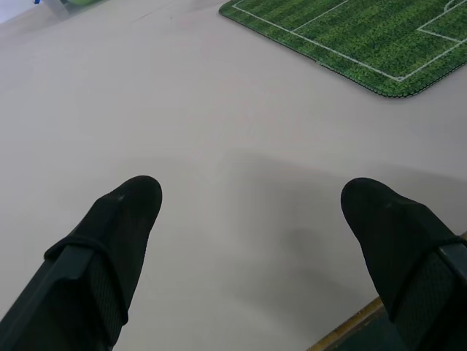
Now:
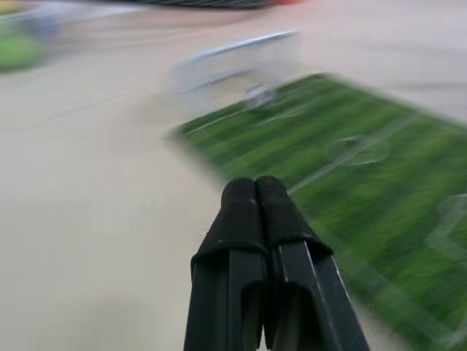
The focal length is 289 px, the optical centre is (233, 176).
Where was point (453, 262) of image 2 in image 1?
[445, 39]
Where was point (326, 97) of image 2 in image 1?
out of view
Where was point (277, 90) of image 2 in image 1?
out of view
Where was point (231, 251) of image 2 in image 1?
on the gripper
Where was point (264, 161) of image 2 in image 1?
[301, 16]
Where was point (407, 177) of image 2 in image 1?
out of view
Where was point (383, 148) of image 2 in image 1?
out of view
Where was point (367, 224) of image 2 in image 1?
[378, 33]
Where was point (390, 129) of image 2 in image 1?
out of view
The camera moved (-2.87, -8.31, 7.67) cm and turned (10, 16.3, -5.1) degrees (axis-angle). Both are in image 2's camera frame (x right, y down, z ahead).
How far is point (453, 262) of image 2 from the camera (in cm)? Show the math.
In image 1: (445, 39)
Lens distortion: small
With the camera's turn undone = (445, 39) rotated by (-10, -16.3, 5.1) degrees = (337, 123)
Shift in y = 123 − 262 = -139 px
Pixels from centre = 123 − 176 = -53 px
Depth = (focal length × move down − pixels from centre × move ahead) ÷ shift = (289 × (-8.31) − (-53) × 7.67) ÷ (-139) = (-2401.59 − (-406.51)) ÷ (-139) = -1995.08 ÷ (-139) = 14.4 cm
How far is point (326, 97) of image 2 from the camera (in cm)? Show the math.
In image 1: out of view, so can't triangulate
Depth by eye ≈ 28.3 cm
